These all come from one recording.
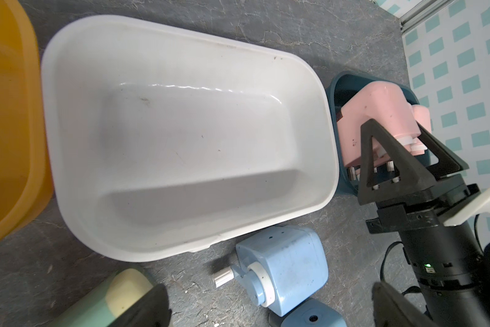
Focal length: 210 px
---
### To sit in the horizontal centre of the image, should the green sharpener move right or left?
Right.

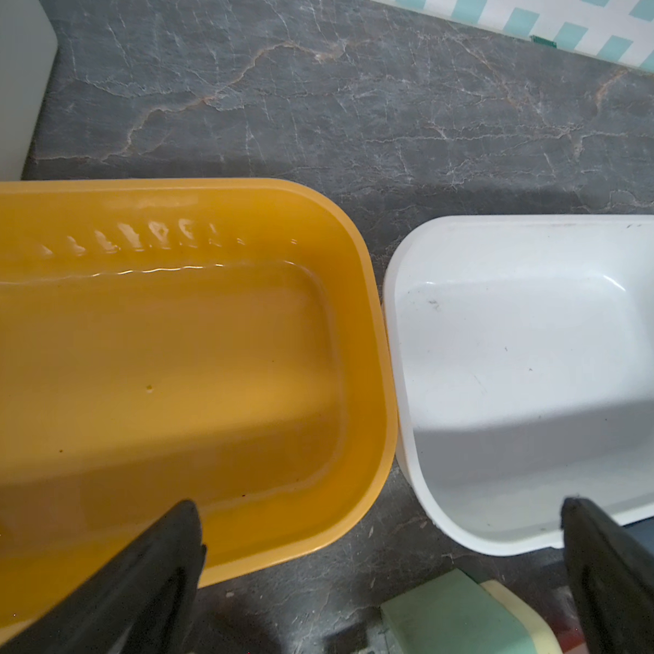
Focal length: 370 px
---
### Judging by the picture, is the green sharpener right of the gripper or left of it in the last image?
Right.

